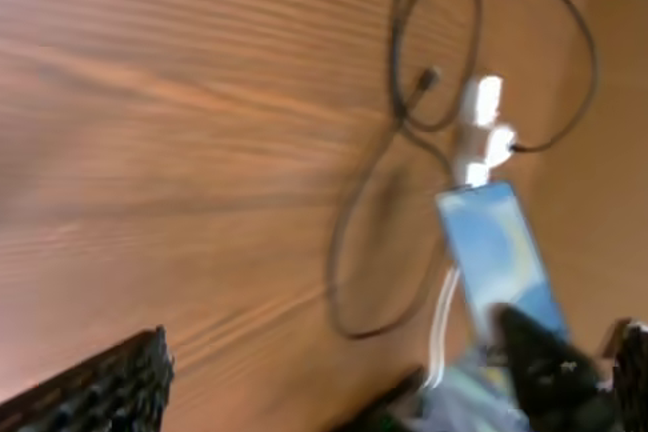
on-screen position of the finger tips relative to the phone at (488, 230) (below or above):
below
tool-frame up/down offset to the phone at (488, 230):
12.8 centimeters down
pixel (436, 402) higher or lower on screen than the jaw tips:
lower
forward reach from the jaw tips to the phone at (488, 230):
27.9 centimeters
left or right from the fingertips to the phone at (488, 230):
right
